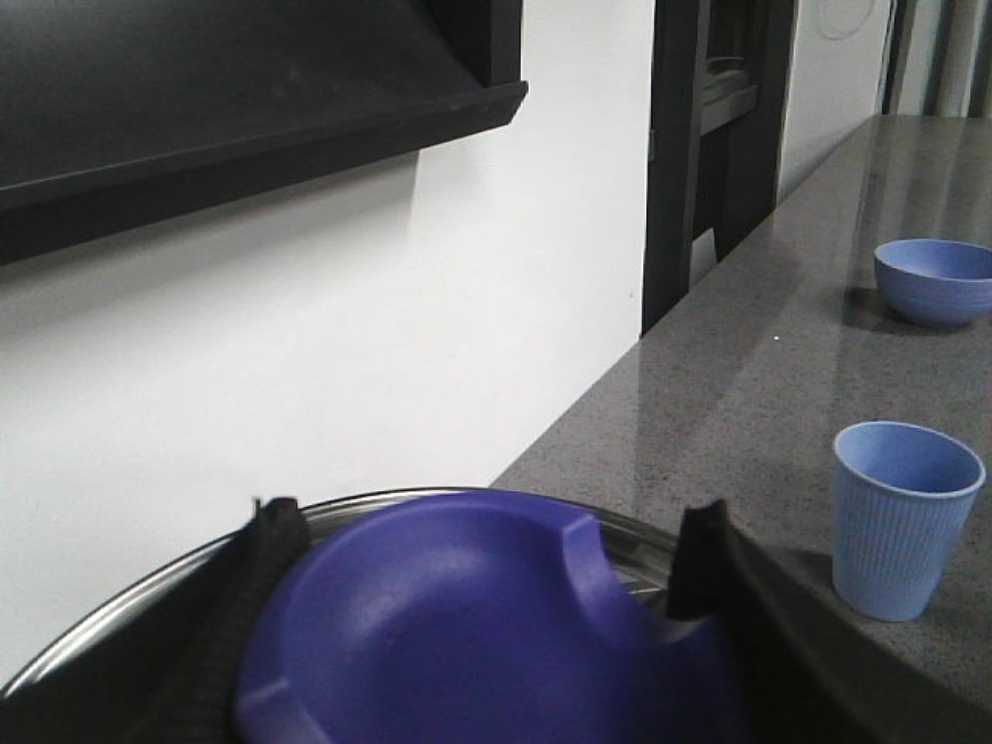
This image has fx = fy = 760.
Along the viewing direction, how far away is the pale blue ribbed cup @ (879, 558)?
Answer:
approx. 18.2 inches
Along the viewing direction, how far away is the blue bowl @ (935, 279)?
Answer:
approx. 31.9 inches
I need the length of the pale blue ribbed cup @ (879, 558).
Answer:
approx. 4.7 inches
